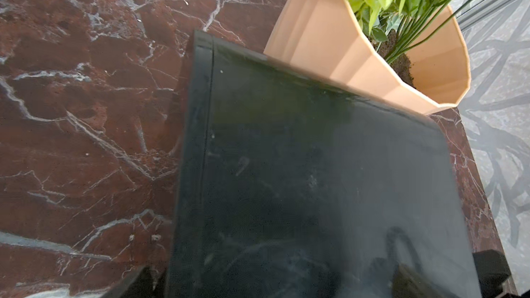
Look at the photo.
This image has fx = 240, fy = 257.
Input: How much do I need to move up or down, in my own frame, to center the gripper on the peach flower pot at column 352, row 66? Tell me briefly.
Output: 53 mm up in the wrist view.
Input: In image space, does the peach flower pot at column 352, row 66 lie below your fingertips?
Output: No.
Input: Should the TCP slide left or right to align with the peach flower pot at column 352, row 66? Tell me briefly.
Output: right
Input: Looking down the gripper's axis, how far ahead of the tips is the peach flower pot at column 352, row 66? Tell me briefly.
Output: Approximately 128 mm.
